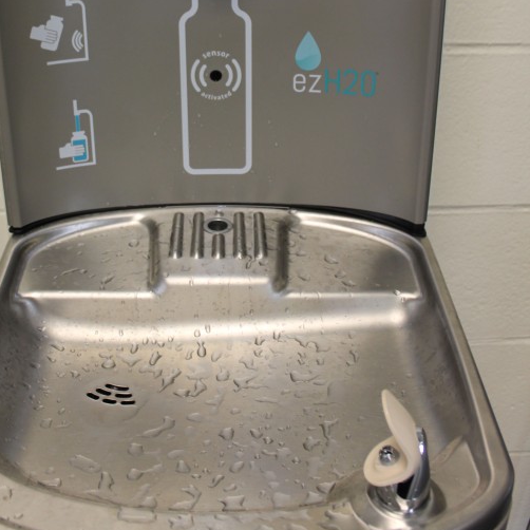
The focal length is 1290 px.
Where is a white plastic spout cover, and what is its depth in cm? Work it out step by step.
Pixel: (396, 441)
Opposite edges: (387, 486), (400, 403)
Span in the image = sqrt((400 - 387)^2 + (486 - 403)^2) = 84 px
Physical span: about 6.6 cm
Depth = focal length * physical span / span in the image = 1290 * 6.6 / 84 = 101.4 cm
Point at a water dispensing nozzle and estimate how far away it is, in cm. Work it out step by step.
Pixel: (399, 462)
Opposite edges: (390, 392), (400, 513)
Span in the image = sqrt((400 - 390)^2 + (513 - 392)^2) = 121 px
Physical span: about 9.6 cm
Depth = focal length * physical span / span in the image = 1290 * 9.6 / 121 = 102.3 cm
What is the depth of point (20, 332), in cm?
123.3
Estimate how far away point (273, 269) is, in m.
1.273
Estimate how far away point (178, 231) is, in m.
1.306
